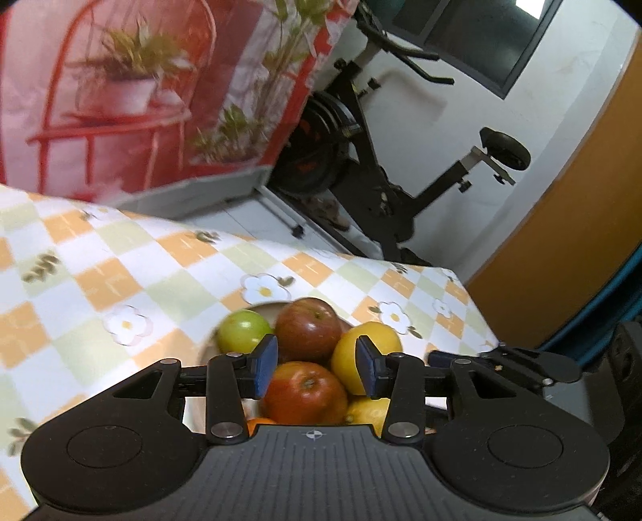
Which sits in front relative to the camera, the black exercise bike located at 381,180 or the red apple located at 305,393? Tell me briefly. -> Looks like the red apple.
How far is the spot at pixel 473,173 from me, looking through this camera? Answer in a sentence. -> The depth is 114.9 cm.
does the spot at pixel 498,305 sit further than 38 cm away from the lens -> yes
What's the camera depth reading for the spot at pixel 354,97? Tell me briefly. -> Maybe 103.3 cm.
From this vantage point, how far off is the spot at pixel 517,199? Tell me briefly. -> About 105.8 cm.
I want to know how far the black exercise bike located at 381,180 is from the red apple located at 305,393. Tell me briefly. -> ~86.6 cm
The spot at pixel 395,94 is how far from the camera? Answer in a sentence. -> The camera is 118.7 cm from the spot at pixel 395,94.
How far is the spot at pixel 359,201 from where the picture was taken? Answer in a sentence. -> The depth is 121.8 cm.
